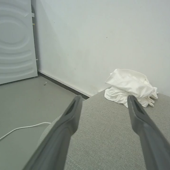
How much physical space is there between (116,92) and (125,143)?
18.0cm

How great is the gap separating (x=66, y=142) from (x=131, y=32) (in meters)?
0.751

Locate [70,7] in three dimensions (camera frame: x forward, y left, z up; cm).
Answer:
(94.6, 11.8, 61.7)

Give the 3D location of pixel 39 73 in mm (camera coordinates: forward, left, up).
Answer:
(1667, 583, 148)

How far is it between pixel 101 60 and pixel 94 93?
1.022 ft

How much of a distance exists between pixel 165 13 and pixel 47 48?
3.835ft

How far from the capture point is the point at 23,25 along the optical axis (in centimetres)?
124.7

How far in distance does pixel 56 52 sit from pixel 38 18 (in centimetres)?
40.8

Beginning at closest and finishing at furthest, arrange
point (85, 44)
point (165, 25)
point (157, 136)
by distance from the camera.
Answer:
point (157, 136), point (165, 25), point (85, 44)

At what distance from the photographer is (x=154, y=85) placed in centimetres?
65.9

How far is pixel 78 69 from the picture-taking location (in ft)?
3.664

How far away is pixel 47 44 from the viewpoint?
133.0 cm

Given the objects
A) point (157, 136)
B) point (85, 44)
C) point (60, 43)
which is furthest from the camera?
point (60, 43)

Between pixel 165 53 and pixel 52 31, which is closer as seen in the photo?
pixel 165 53

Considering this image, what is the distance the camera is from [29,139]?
76.7cm

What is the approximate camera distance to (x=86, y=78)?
1071 mm

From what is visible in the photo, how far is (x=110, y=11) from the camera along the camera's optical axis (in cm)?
71.8

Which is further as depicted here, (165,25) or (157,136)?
(165,25)

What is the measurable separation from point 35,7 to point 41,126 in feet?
3.881

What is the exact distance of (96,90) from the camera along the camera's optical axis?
102.8 centimetres

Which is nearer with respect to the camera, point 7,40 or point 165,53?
point 165,53

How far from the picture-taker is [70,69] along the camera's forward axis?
1192 millimetres

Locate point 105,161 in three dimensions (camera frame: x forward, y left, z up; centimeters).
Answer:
(24.8, -4.3, -16.5)
